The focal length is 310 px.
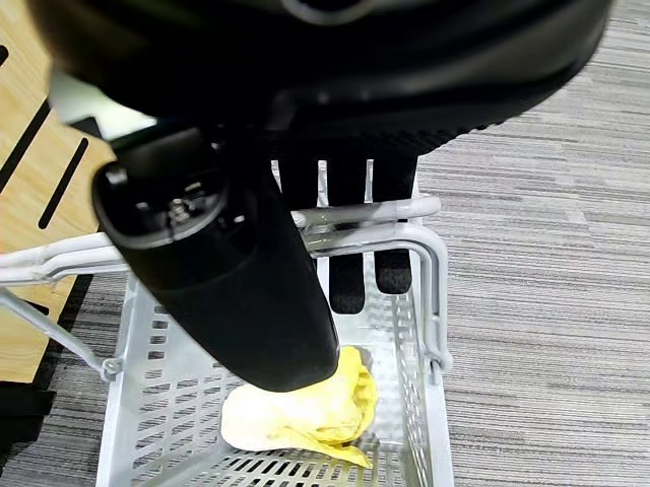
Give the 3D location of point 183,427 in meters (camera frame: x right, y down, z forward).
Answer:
(-0.140, 0.173, 0.303)

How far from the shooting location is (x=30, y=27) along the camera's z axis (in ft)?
1.510

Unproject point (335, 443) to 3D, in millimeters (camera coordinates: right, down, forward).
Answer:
(13, 221, 354)

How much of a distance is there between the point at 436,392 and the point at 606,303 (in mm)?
617

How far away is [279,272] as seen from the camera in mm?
66

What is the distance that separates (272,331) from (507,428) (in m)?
0.619

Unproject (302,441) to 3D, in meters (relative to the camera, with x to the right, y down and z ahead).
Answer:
(-0.024, 0.204, 0.332)

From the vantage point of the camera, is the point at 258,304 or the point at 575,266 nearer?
the point at 258,304

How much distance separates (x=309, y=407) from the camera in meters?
0.353

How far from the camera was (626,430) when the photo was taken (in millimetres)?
514

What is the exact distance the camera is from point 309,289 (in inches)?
3.01

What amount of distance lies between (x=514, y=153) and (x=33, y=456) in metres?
1.193

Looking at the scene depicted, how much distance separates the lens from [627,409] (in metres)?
0.528

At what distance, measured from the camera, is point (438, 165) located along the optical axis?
0.780m

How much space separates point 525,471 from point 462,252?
15.69 inches

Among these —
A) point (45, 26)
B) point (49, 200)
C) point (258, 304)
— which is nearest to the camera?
point (45, 26)

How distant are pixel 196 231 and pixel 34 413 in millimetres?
705

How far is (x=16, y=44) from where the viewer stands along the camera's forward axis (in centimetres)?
43.9

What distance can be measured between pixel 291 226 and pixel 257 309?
0.066 feet

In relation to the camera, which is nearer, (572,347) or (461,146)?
(572,347)

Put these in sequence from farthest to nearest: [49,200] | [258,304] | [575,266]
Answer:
1. [575,266]
2. [49,200]
3. [258,304]

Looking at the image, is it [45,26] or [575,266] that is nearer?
[45,26]

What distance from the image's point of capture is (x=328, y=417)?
1.156 ft
